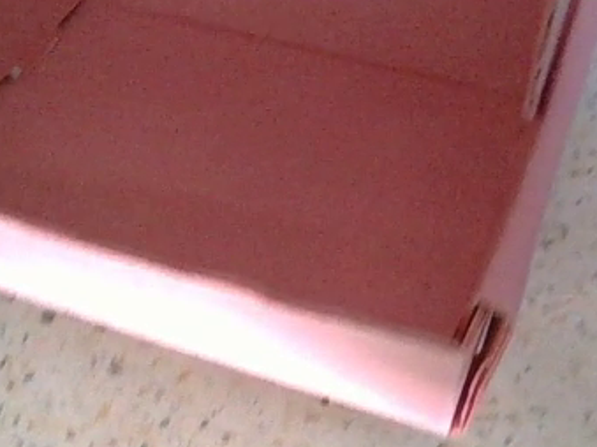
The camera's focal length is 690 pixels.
depth reading for the spot at 90,4	22.2 cm.
measured depth of the spot at 377,405	12.7 cm.
the spot at 287,285 range from camera	17.3 cm.
camera-to-spot at 328,275 distance	17.2 cm.
